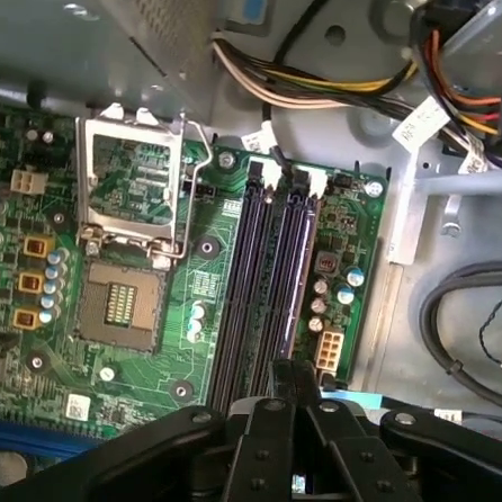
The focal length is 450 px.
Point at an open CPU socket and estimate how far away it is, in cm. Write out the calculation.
Position in the image: (131, 299)
Edge pixels: (80, 299), (161, 313)
Span in pixels = sqrt((161 - 80)^2 + (313 - 299)^2) = 82 px
Physical span ≈ 4.1 cm
Distance from the camera = focal length * physical span / span in pixels = 450 * 4.1 / 82 = 22.5 cm
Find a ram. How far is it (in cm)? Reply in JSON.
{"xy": [294, 265], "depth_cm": 21.3}
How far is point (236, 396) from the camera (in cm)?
22.0
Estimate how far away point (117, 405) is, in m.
0.228
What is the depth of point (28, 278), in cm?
21.6
